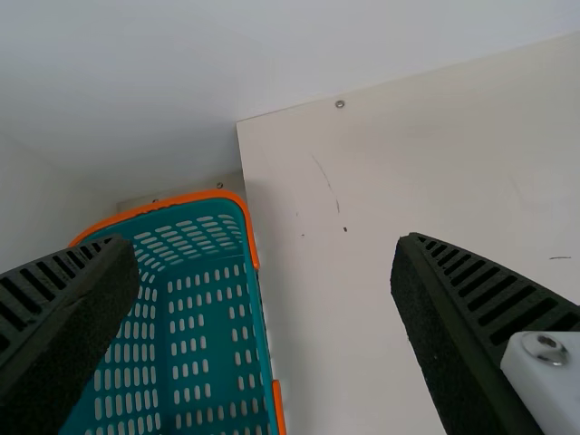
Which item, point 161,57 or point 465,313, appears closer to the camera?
point 465,313

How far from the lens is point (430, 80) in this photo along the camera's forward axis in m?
0.55

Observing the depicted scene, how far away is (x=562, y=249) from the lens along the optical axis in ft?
1.37

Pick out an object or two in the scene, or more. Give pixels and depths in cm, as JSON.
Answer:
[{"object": "orange-rimmed teal basket", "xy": [204, 336], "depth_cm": 59.1}]

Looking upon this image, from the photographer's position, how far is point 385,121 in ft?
1.74

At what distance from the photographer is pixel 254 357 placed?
56.4 centimetres

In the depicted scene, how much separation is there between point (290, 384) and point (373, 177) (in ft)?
0.96

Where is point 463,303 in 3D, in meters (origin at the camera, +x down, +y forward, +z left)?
(0.021, 0.082, -0.040)

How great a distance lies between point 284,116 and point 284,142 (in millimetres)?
50

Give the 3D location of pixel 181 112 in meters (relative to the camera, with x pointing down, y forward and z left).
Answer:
(-0.152, 0.541, 0.167)

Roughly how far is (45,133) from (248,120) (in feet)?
1.01

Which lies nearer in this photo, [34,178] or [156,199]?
[34,178]

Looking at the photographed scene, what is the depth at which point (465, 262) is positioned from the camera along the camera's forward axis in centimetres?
9.3

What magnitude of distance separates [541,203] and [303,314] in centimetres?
33.3

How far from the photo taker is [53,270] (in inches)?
3.51

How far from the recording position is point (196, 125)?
0.57 metres

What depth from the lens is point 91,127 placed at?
537 mm

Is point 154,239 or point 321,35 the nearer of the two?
point 321,35
